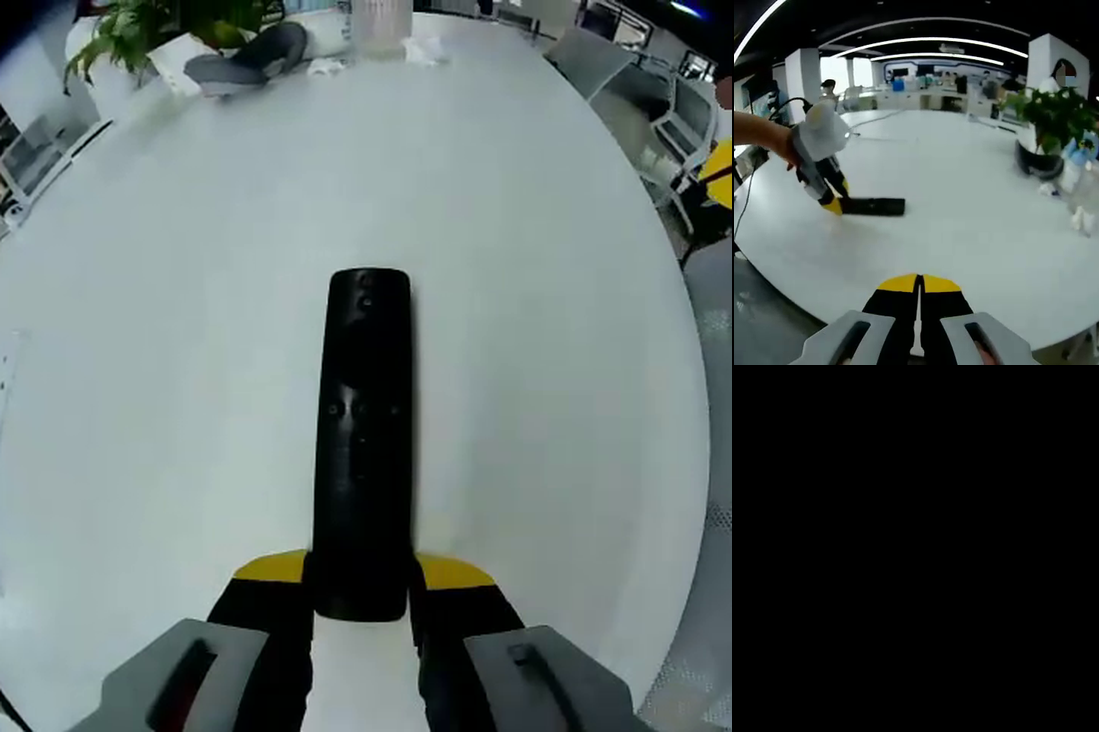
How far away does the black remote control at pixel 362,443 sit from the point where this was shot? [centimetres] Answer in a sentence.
The depth is 11.0 centimeters.
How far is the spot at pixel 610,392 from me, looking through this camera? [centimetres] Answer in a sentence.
I'd estimate 13.2 centimeters.
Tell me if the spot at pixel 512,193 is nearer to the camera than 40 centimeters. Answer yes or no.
yes
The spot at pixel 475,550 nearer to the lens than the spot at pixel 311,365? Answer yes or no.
yes
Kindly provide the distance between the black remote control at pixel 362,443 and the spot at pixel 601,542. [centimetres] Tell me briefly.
About 12.9 centimeters.
